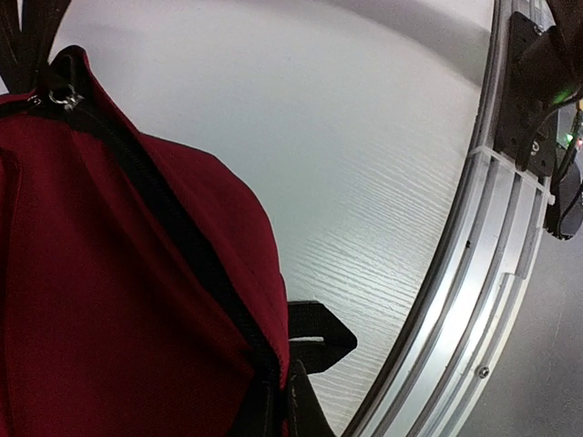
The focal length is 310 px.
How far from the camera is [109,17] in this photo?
0.841 ft

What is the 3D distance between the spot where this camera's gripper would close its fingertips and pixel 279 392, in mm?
19

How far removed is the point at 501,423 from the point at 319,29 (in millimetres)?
407

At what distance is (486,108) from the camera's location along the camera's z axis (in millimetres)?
235

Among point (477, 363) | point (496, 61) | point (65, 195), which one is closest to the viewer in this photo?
point (65, 195)

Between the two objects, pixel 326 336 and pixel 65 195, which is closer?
pixel 65 195

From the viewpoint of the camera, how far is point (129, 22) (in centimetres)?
25.4

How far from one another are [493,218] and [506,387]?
15.4 cm

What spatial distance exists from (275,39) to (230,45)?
41mm

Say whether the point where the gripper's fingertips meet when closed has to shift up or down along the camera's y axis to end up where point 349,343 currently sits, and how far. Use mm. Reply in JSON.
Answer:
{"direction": "down", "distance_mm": 45}

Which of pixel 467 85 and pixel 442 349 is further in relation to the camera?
pixel 467 85

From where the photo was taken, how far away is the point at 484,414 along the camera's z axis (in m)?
0.194

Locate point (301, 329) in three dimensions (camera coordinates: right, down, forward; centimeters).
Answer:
(1.2, 8.2, 20.9)

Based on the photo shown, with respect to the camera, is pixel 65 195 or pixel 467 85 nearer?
pixel 65 195

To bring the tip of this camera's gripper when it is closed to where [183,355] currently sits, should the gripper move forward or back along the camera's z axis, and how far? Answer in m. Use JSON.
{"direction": "forward", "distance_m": 0.032}

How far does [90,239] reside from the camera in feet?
0.451

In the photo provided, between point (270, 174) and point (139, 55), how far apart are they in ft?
0.579

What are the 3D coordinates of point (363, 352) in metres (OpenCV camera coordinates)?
(0.060, 0.106, 0.215)

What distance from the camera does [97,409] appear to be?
116 millimetres

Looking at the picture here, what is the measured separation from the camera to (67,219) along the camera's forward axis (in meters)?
0.137

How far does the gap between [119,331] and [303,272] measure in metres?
0.134

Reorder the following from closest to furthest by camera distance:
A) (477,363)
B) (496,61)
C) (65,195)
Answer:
(65,195) → (477,363) → (496,61)

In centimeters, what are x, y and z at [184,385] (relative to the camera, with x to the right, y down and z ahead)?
(-4.5, 7.9, 12.2)

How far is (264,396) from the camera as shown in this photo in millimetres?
70

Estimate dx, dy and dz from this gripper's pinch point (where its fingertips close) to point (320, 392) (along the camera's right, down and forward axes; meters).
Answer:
(0.028, 0.087, 0.117)

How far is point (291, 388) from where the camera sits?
0.074 m

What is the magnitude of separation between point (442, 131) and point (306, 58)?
0.133 m
